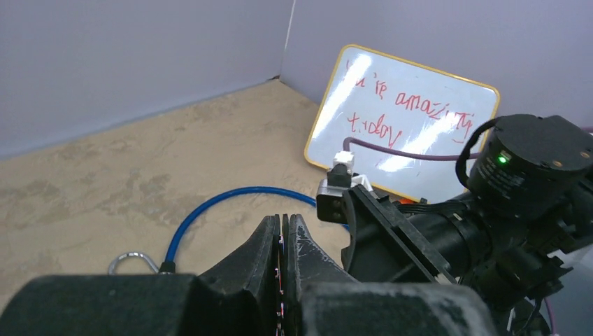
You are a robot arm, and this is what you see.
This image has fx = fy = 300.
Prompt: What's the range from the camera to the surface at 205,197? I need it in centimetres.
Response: 54.8

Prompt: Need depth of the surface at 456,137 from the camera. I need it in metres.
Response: 0.624

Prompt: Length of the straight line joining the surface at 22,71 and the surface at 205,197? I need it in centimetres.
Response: 35.5

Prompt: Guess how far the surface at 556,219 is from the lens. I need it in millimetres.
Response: 238

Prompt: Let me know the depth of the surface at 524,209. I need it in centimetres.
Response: 20.3

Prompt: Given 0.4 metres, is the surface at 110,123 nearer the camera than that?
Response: Nope.

